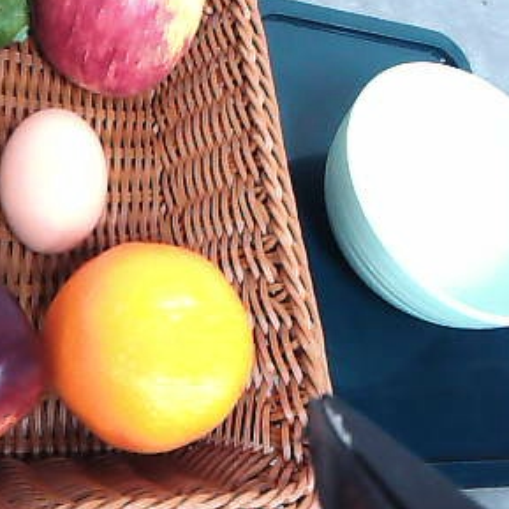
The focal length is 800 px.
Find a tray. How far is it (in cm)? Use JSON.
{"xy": [471, 398], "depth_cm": 40.9}
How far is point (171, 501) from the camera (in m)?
0.259
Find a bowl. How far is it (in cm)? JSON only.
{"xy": [455, 212], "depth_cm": 44.0}
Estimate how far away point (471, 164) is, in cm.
43.9
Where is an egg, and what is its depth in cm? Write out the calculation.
Pixel: (51, 164)
Edges: (52, 110), (52, 252)
Size in pixels = 252 - 110 = 142 px
Actual size ≈ 5.8 cm
Distance from the camera = focal length × actual size / size in pixels = 800 × 5.8 / 142 = 32.7 cm
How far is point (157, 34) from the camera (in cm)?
33.2
